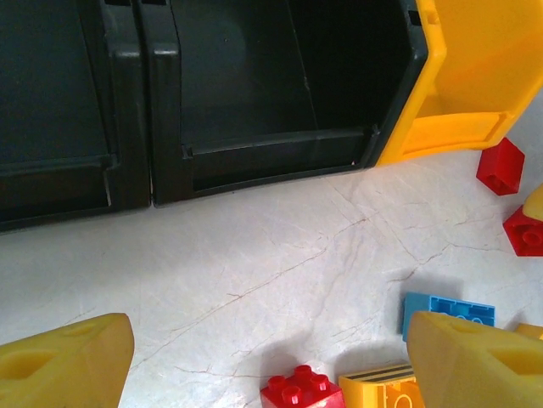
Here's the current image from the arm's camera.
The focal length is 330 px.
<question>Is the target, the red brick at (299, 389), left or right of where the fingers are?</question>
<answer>Easy: right.</answer>
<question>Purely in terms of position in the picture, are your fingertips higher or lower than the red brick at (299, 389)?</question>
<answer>The fingertips are higher in the picture.</answer>
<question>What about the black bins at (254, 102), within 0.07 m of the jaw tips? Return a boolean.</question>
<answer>False</answer>
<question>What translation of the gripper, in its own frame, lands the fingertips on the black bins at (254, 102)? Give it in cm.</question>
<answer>Go 0.7 cm left, 4.1 cm up and 13.2 cm forward.</answer>
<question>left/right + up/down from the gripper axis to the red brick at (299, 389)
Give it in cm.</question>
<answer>Aligning the claw with the red brick at (299, 389) in the gripper's own frame takes 1.5 cm right and 7.6 cm down.</answer>
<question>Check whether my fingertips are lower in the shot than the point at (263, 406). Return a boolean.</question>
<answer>False.</answer>
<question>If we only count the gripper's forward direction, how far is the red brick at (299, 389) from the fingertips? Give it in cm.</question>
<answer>It's 3.5 cm.</answer>
